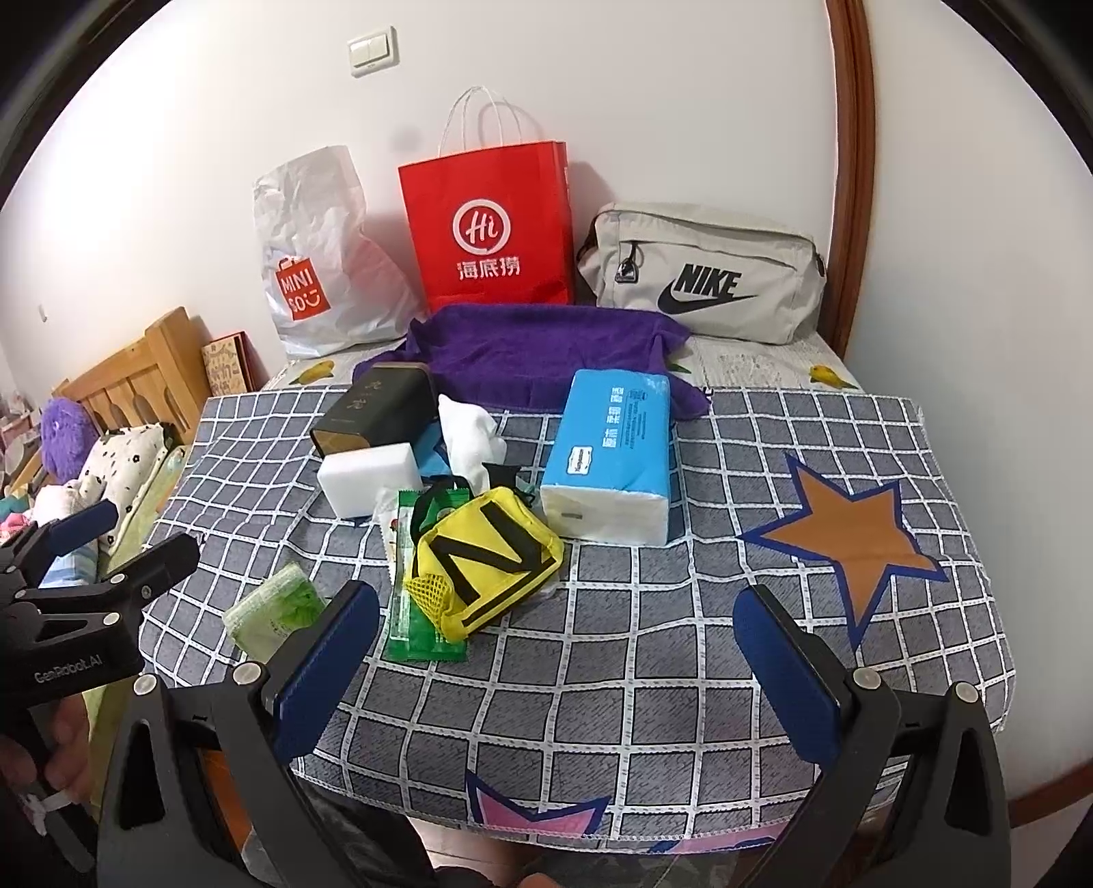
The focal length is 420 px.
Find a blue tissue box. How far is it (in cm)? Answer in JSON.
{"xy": [605, 479], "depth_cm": 28.0}
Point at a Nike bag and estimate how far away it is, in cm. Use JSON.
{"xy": [734, 275], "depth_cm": 49.9}
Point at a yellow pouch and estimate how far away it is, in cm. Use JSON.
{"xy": [487, 553], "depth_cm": 27.2}
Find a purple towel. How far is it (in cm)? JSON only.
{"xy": [491, 356], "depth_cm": 53.4}
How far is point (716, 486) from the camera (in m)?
0.342
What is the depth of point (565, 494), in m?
0.284
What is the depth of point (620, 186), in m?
0.575
